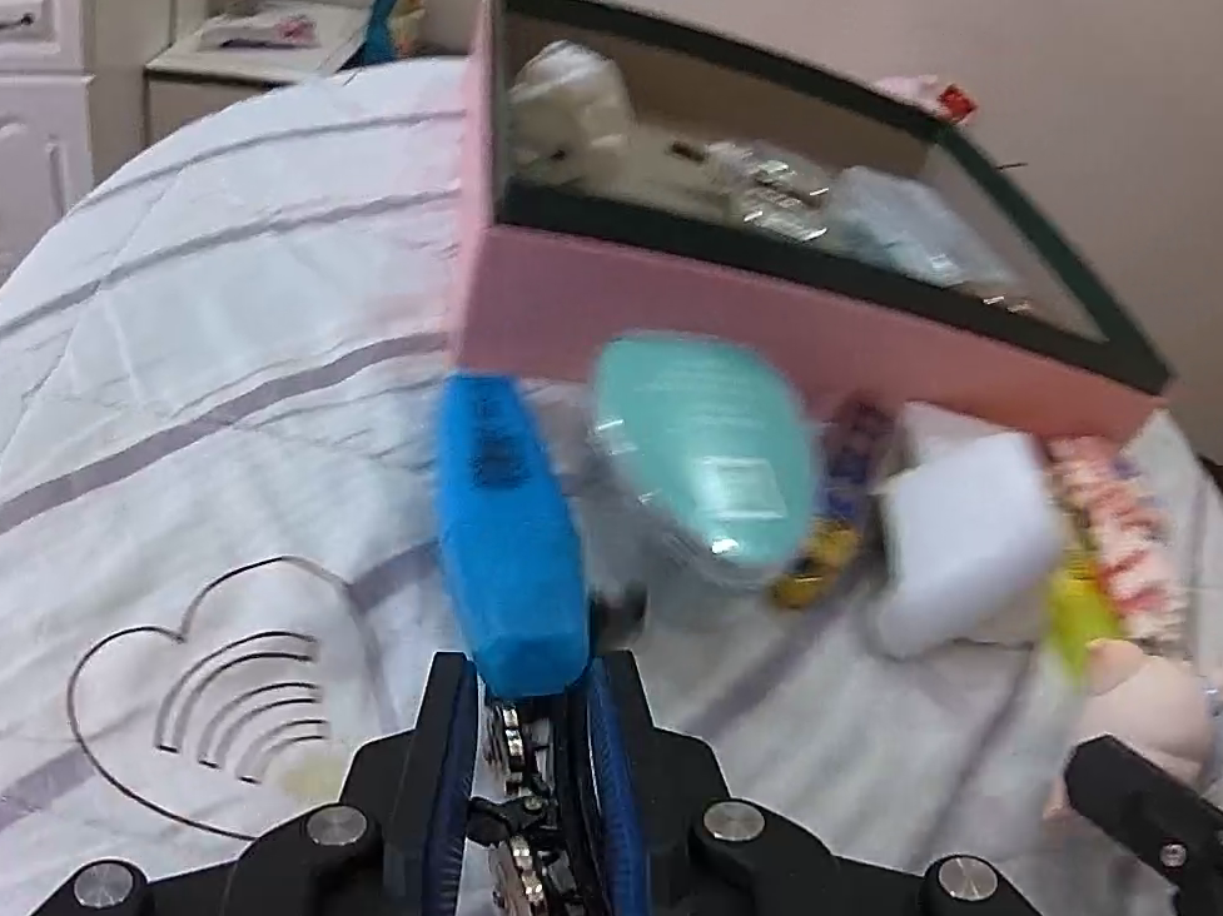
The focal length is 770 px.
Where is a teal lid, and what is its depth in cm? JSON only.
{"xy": [699, 426], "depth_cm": 16.9}
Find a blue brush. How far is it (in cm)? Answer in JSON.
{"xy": [511, 554], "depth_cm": 12.9}
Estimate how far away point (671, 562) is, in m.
0.183
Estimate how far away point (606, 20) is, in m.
0.342
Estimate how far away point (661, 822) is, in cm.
7.8
